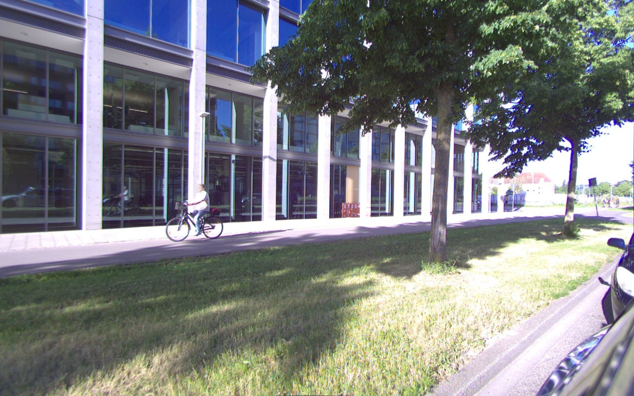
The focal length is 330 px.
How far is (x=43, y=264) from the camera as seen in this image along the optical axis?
6.59 metres

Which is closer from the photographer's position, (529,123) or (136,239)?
(136,239)

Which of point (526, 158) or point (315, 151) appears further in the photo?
point (315, 151)

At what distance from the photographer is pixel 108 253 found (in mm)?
7779

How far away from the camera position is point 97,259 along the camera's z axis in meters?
7.14

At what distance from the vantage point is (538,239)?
37.0 ft

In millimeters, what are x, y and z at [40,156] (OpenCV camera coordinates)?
(-10118, -1333, 12172)

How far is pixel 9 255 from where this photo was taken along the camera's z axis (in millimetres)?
7273

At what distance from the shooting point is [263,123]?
54.2 ft

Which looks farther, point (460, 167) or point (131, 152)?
point (460, 167)

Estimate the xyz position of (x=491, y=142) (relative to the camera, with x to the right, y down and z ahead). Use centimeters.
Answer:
(775, -215, 1418)

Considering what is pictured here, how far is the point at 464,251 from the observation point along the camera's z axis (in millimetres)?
8461

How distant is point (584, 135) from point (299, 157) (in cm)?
1368

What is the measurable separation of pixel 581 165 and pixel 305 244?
452 inches

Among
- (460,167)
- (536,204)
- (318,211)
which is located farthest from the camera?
(536,204)

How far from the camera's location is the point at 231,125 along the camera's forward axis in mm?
19327

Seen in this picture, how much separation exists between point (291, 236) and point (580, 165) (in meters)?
11.7

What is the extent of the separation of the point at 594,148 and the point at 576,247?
594 centimetres

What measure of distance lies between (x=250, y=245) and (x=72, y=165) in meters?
8.71

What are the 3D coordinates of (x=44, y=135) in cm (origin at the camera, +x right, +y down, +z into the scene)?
(-1005, -211, 1225)

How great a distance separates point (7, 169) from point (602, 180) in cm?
3379

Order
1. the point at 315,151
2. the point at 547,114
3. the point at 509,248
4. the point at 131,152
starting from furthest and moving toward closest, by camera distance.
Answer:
the point at 131,152 → the point at 315,151 → the point at 547,114 → the point at 509,248

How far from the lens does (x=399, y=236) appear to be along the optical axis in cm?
1162
